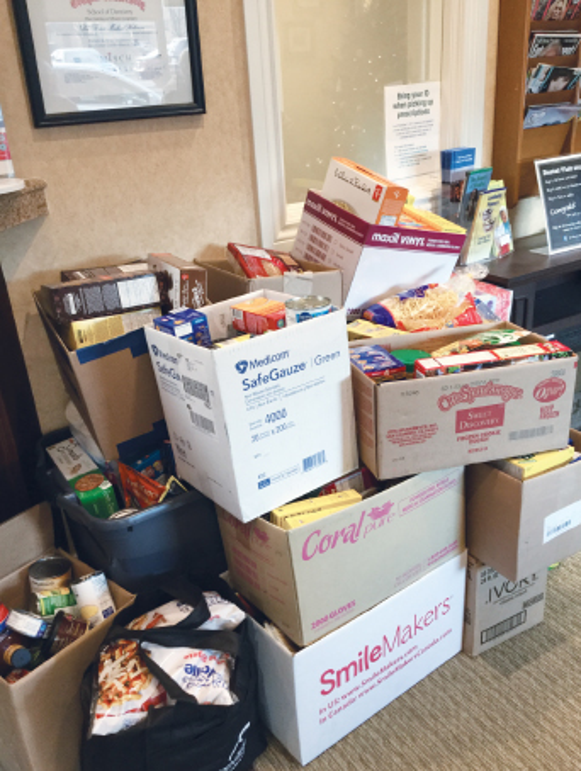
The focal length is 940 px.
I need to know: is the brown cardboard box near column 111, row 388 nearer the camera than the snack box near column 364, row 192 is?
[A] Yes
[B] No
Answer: [A] Yes
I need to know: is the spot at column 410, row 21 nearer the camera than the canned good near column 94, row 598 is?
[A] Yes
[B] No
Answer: [B] No
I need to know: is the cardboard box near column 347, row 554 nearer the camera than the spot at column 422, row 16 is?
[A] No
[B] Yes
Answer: [B] Yes
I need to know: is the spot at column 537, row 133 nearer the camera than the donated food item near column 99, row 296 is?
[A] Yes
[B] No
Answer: [B] No
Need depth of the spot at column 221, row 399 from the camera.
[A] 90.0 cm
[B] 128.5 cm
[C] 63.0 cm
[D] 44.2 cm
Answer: [B] 128.5 cm
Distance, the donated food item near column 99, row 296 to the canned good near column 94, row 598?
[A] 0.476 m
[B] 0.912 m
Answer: [A] 0.476 m
